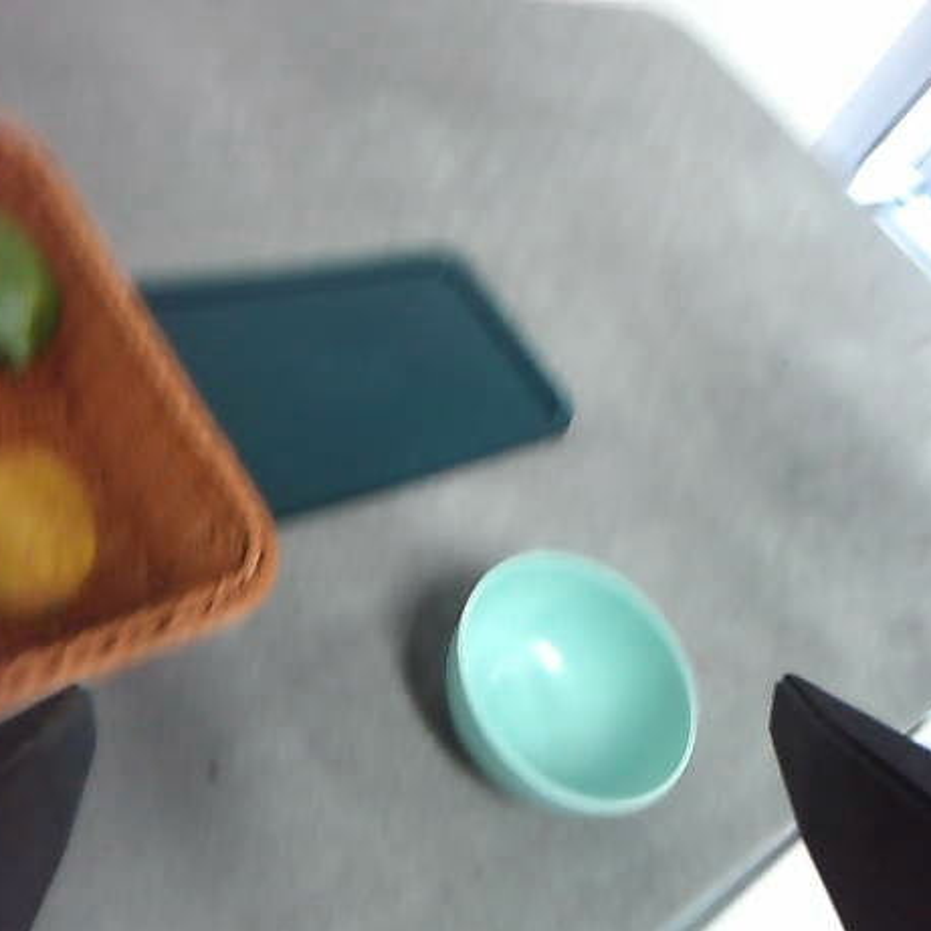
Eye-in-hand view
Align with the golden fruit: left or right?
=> Hmm, left.
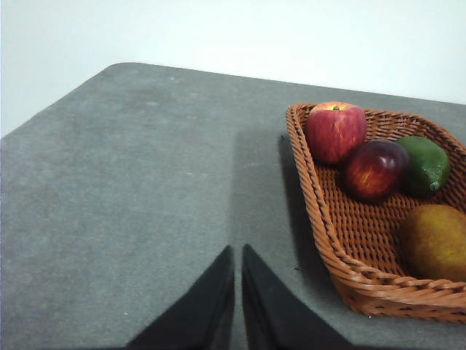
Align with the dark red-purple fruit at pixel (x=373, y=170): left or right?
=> Hmm, right.
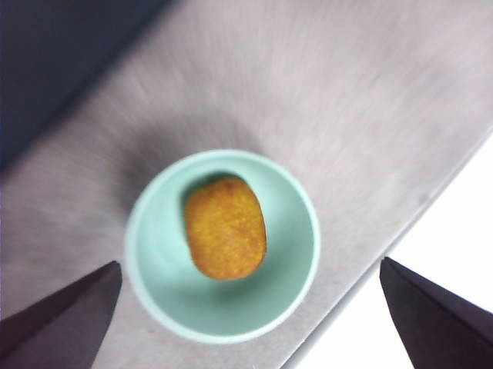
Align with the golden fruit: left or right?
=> Hmm, left.
